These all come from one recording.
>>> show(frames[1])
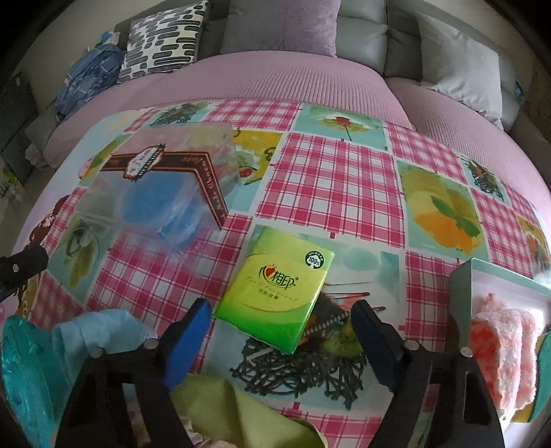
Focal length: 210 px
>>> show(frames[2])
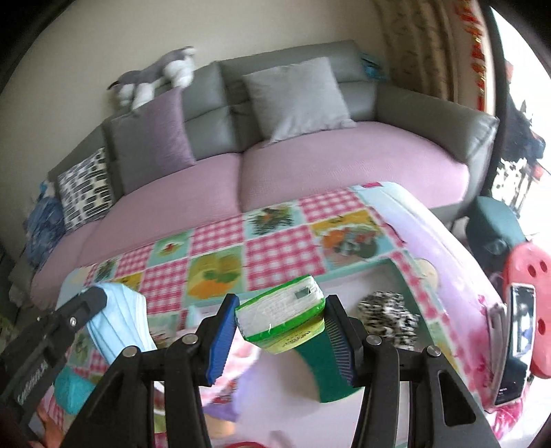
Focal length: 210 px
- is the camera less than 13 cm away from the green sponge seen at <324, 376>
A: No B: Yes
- A
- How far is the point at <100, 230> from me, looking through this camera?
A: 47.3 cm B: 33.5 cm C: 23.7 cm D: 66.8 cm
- D
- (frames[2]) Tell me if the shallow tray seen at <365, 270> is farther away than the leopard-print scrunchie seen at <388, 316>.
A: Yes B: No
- A
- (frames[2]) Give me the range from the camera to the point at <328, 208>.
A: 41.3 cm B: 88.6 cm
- A
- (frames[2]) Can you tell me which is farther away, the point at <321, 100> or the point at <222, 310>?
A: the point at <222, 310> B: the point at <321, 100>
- B
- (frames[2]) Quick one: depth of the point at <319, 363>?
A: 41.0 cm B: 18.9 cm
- B
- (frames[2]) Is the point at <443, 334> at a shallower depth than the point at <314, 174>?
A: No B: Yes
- B
